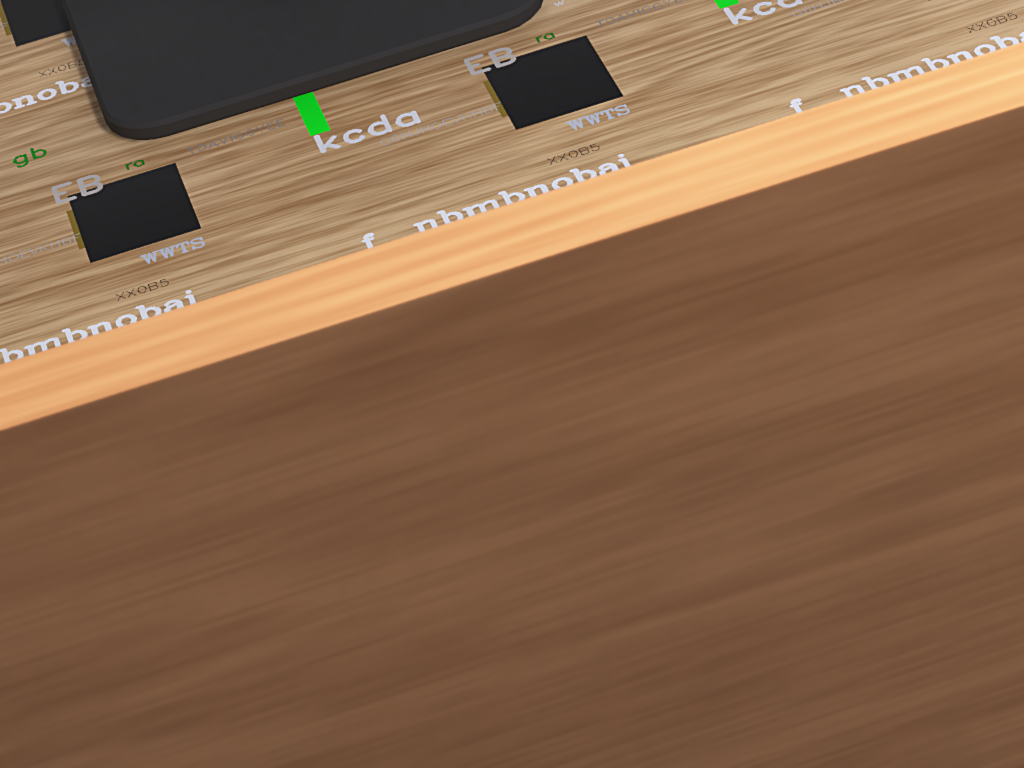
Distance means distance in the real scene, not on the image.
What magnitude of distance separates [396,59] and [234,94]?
0.079 m

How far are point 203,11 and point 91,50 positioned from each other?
0.192 feet

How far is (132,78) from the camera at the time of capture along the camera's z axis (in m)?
1.661

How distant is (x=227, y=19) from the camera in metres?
1.689

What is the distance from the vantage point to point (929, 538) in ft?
2.333

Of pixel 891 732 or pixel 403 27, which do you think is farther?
pixel 403 27

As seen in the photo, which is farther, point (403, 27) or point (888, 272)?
point (403, 27)

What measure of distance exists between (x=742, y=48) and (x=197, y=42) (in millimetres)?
269

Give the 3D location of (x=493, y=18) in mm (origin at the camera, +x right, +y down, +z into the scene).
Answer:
(-9, -174, 1647)

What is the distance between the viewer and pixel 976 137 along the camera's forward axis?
0.656m

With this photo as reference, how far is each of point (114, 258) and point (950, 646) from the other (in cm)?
88.3

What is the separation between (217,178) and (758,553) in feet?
3.041

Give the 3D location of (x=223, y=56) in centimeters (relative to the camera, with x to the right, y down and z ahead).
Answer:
(-13.9, -15.8, 166.2)

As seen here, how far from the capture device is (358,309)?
64.1 centimetres

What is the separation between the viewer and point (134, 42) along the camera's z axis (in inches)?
66.41

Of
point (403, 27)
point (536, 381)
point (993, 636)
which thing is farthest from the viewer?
point (403, 27)

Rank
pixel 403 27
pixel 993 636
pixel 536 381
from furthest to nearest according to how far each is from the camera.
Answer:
pixel 403 27, pixel 993 636, pixel 536 381

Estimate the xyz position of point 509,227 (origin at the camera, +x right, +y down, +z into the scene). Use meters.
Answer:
(0.000, -0.030, 0.653)

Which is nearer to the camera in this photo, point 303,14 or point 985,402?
point 985,402

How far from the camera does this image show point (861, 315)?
26.48 inches

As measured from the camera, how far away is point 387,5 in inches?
65.86

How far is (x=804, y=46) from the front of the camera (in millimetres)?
1600

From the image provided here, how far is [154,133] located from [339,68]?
9.3 centimetres
